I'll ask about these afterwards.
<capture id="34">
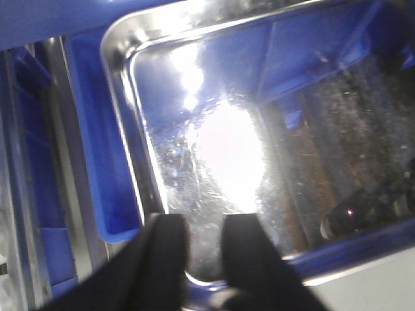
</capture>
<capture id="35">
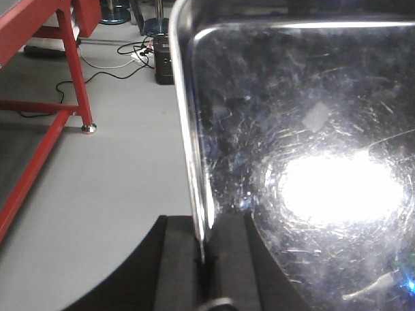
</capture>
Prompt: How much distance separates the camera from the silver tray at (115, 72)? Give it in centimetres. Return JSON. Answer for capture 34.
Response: {"result_cm": 23.9}

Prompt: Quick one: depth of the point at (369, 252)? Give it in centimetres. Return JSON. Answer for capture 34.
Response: {"result_cm": 20.3}

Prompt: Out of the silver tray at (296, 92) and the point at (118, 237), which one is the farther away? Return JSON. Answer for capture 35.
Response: {"result": "point at (118, 237)"}

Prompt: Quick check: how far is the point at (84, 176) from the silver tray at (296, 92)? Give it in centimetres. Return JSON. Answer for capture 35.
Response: {"result_cm": 151.6}

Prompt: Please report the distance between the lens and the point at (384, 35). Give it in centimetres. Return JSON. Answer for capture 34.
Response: {"result_cm": 25.7}

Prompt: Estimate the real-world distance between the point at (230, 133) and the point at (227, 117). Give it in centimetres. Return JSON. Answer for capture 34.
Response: {"result_cm": 1.5}

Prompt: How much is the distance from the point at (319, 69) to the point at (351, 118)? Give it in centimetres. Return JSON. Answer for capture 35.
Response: {"result_cm": 3.3}

